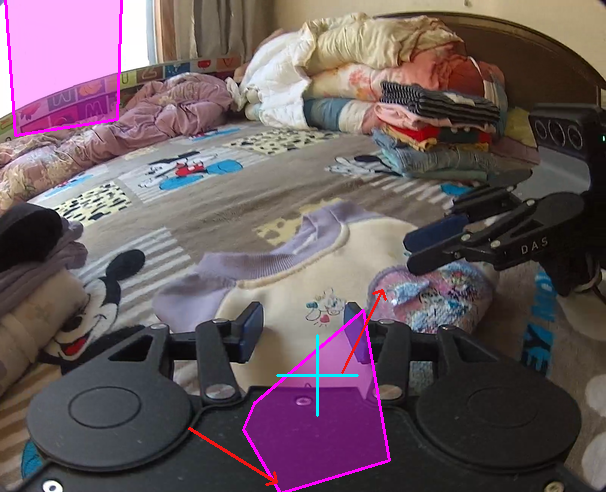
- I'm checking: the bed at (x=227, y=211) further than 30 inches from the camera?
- No
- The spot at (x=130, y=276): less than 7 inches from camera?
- No
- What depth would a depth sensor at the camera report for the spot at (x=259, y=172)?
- Roughly 20.9 inches from the viewpoint.
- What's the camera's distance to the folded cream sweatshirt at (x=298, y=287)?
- The folded cream sweatshirt at (x=298, y=287) sits about 7.8 inches away.
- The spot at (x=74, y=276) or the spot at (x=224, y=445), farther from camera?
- Probably the spot at (x=74, y=276).
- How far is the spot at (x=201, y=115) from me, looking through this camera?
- Around 43.9 inches.
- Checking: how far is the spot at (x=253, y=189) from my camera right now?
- It's about 17.9 inches away.
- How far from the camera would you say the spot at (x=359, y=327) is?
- That's 4.2 inches.
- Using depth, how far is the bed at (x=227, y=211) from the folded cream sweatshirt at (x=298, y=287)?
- Just about 9.0 inches.
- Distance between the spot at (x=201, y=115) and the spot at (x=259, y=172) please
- Close to 32.3 inches.
